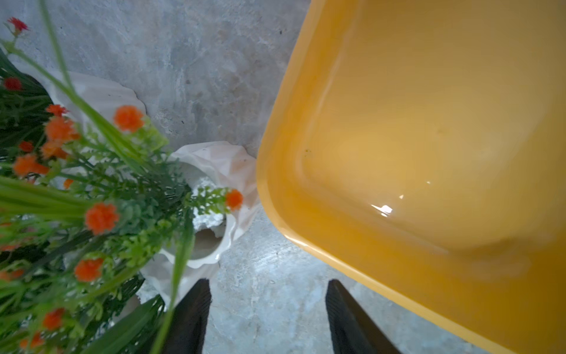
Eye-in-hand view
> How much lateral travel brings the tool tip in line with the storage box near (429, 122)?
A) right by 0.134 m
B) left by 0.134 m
A) right by 0.134 m
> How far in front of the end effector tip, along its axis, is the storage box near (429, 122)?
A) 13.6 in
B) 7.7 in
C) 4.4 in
C) 4.4 in
